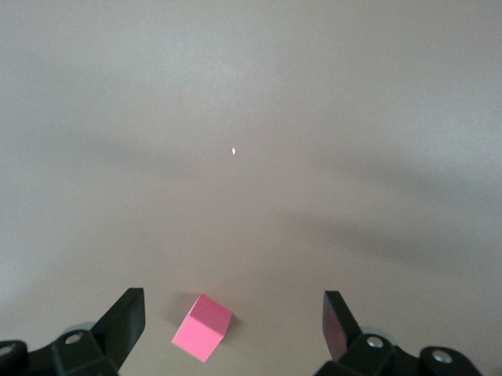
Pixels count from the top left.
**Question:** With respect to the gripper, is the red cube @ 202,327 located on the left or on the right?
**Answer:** Left.

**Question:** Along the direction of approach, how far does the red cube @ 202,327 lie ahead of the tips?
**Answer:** 0.27 m.

